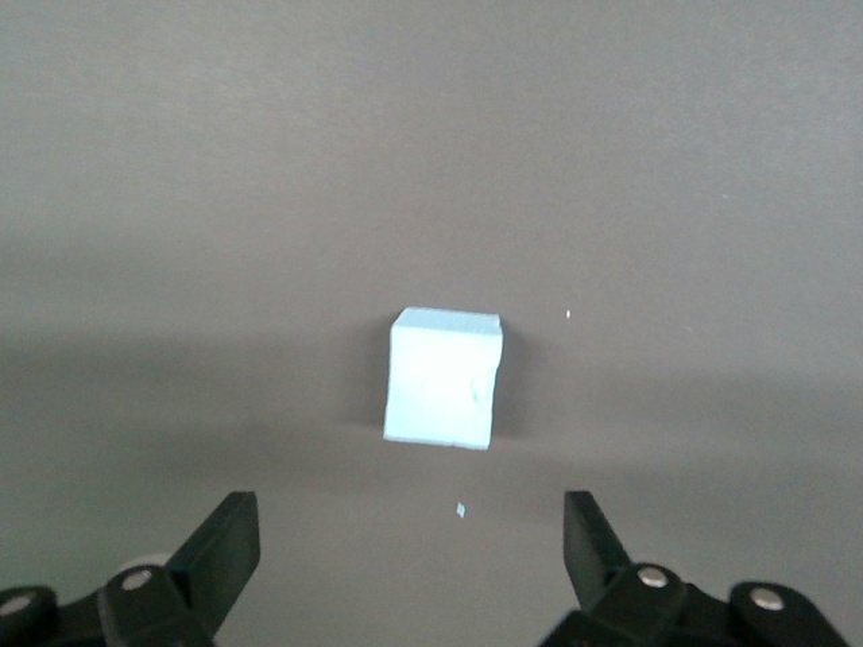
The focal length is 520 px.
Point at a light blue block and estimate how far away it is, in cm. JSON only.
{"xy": [445, 351], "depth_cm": 26.8}
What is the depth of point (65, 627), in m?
0.101
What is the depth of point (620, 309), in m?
0.316
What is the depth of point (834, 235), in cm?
30.1
